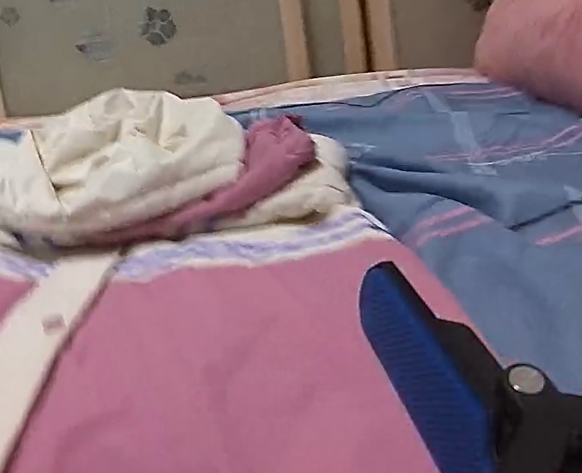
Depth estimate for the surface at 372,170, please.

approx. 60cm

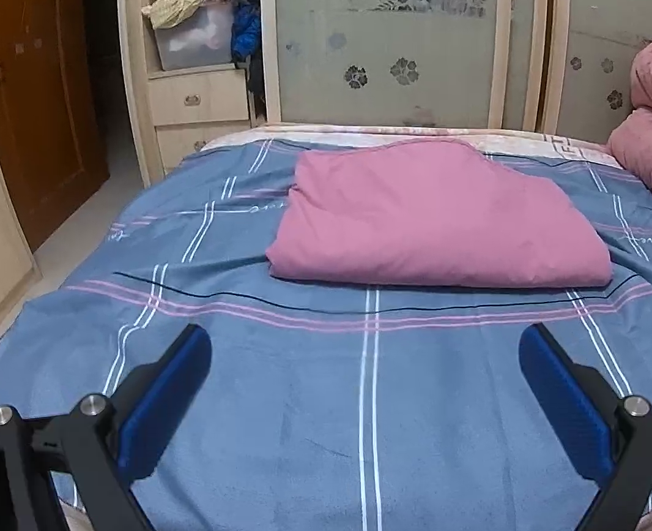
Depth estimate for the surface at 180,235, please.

approx. 65cm

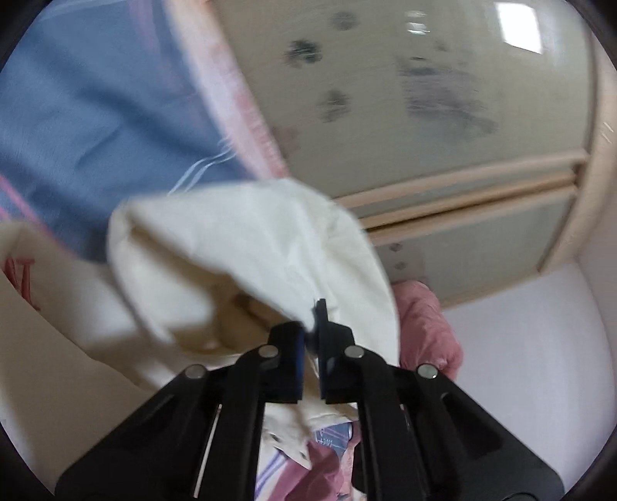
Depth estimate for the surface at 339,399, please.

approx. 7cm

